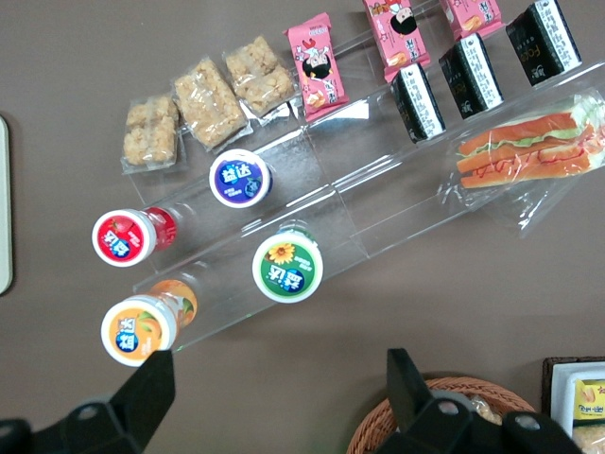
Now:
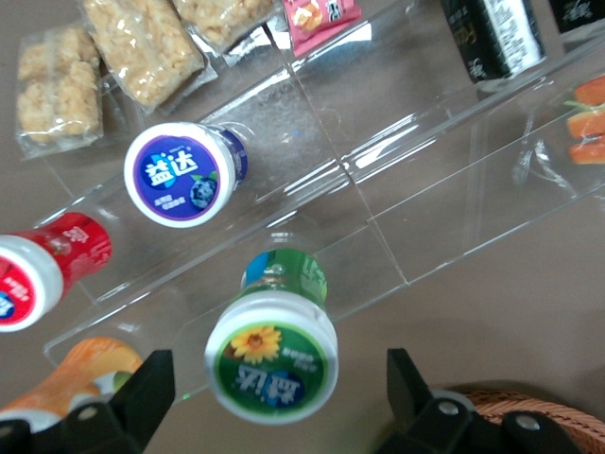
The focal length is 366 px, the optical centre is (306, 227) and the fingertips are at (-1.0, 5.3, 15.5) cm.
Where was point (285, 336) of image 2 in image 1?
[297, 249]
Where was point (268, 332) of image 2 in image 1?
[288, 246]
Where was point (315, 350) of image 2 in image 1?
[311, 258]
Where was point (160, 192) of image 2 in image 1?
[228, 186]
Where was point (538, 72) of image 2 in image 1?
[441, 137]
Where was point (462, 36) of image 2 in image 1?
[404, 116]
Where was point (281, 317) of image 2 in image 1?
[295, 239]
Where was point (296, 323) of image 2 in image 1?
[302, 243]
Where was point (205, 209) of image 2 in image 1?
[252, 197]
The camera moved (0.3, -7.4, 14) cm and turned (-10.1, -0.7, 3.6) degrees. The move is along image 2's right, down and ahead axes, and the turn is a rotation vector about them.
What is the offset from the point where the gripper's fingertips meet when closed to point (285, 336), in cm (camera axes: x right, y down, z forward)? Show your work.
Match in image 1: (297, 249)
Lens distortion: small
Without the rotation = (297, 249) rotated by (10.1, 0.7, -3.6) degrees = (301, 185)
Shift in y = 185 - 336 = -151 px
Pixels from centre = 185 - 227 = -42 px
Depth = (focal length · move down - pixels from centre · move ahead) / shift = (366 · (-7.4) - (-42) · 14) / (-151) = (-2708.4 - (-588)) / (-151) = -2120.4 / (-151) = 14.0 cm
Right of the camera = (x - centre x) · depth / focal length = (285 - 306) · 14.0 / 366 = -0.8 cm
Down from the camera = (y - centre y) · depth / focal length = (336 - 227) · 14.0 / 366 = 4.2 cm
Offset = (right, down, depth) - fingertips = (-0.8, 4.2, 14.0) - (-1.0, 5.3, 15.5) = (0.2, -1.1, -1.5) cm
Would closing now pinch that exact spot? maybe
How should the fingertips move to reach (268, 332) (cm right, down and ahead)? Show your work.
Match in image 1: (288, 246)
Lens distortion: small
Without the rotation = (288, 246) rotated by (10.1, 0.7, -3.6) degrees = (292, 182)
Shift in y = 182 - 332 = -150 px
Pixels from centre = 182 - 227 = -45 px
Depth = (focal length · move down - pixels from centre · move ahead) / shift = (366 · (-7.4) - (-45) · 14) / (-150) = (-2708.4 - (-630)) / (-150) = -2078.4 / (-150) = 13.9 cm
Right of the camera = (x - centre x) · depth / focal length = (268 - 306) · 13.9 / 366 = -1.4 cm
Down from the camera = (y - centre y) · depth / focal length = (332 - 227) · 13.9 / 366 = 4.0 cm
Offset = (right, down, depth) - fingertips = (-1.4, 4.0, 13.9) - (-1.0, 5.3, 15.5) = (-0.4, -1.3, -1.6) cm
Would closing now pinch that exact spot? maybe
